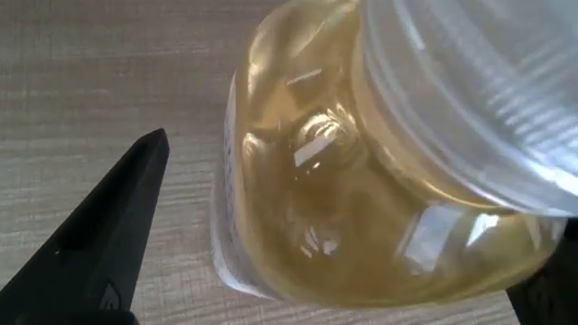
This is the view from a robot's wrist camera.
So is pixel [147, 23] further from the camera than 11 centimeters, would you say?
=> yes
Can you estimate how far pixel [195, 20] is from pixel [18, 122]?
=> about 12 centimeters
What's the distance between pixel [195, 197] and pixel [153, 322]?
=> about 6 centimeters
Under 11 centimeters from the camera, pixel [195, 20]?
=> no
